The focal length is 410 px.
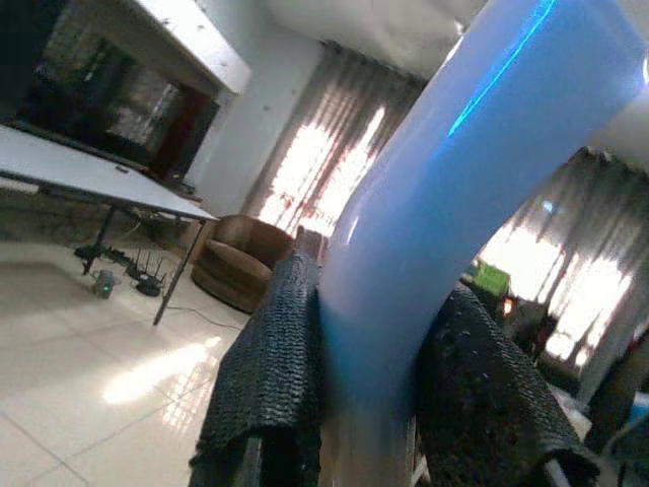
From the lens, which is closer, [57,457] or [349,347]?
[349,347]

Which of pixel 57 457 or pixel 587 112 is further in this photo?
pixel 57 457

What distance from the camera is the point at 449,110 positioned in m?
0.064

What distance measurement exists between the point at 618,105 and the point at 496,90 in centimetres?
2.1

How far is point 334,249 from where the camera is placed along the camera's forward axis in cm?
7.3

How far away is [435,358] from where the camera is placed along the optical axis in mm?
70

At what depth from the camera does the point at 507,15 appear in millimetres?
63

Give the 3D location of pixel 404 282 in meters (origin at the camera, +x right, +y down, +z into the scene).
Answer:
(0.013, 0.007, 0.065)

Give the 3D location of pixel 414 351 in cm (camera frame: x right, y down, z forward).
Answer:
(1.5, 1.9, 7.0)

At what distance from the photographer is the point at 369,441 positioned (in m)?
0.075

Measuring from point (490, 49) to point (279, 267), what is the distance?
5.5 centimetres

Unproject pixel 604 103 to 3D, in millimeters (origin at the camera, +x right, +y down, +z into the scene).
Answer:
(43, -21, 64)

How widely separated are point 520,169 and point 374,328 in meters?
0.034

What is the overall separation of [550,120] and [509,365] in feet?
0.123

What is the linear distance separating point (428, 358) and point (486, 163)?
1.34 inches

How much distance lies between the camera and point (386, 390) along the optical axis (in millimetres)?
72

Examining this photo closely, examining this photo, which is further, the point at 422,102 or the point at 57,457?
the point at 57,457

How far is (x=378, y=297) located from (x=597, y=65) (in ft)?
0.155

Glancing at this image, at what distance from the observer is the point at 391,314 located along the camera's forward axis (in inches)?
2.63

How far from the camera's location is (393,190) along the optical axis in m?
0.066

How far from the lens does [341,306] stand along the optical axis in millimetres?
69
